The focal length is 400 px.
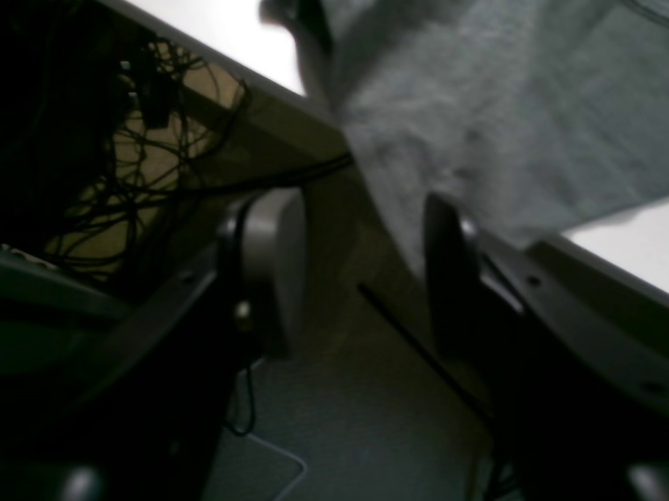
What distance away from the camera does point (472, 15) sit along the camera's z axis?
0.164m

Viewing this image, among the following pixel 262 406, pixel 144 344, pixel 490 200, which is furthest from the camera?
pixel 262 406

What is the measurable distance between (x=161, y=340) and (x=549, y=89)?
17.1 cm

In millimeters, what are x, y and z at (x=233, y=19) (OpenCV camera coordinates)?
(-38, -88, 153)

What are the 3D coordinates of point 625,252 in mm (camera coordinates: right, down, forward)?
(116, 1, 151)

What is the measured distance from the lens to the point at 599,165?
154mm

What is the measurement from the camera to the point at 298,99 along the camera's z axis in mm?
153

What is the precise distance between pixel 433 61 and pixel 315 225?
0.827 m

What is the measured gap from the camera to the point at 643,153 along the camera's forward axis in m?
0.157

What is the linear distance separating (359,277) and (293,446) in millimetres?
400

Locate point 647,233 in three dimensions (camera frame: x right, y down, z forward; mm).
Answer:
(128, -7, 154)

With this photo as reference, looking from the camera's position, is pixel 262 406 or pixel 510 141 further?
pixel 262 406

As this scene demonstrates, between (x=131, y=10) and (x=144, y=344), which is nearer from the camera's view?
(x=144, y=344)

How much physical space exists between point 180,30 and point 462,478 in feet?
3.327

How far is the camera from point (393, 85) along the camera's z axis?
154 millimetres

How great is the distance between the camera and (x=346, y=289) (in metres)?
0.955

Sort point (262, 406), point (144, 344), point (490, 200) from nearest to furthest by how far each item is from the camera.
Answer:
point (144, 344), point (490, 200), point (262, 406)

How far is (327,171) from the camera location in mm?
1016

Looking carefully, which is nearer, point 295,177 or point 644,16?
point 644,16

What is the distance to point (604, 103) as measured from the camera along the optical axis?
0.160 meters

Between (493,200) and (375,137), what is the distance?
51 mm

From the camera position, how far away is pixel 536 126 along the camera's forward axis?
156 millimetres

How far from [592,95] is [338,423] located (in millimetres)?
859
